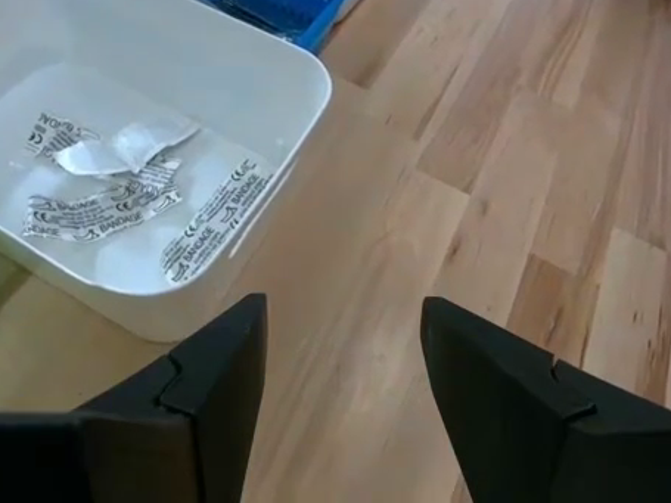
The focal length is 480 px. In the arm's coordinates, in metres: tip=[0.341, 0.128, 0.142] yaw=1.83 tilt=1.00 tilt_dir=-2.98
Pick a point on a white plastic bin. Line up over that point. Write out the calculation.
White plastic bin: at (273, 75)
Where the gripper would land: (286, 453)
Offset right in the image ≈ -0.020 m
Offset up in the image ≈ 0.152 m
Image right, in the arm's axes = (cos(yaw), sin(yaw)) = (cos(1.83), sin(1.83)) = (-0.256, 0.967)
Image up, in the arm's axes = (-sin(yaw), cos(yaw)) = (-0.967, -0.256)
Move = offset right × image right + offset up × image up = -0.020 × (-0.256, 0.967) + 0.152 × (-0.967, -0.256) = (-0.142, -0.058) m
Goal = tip + move = (0.341, 0.128) + (-0.142, -0.058) = (0.199, 0.070) m
Distance to move = √((-0.142)² + (-0.058)²) = 0.153 m
Lined up already (within 0.02 m)? 0.153 ≥ 0.02, so no
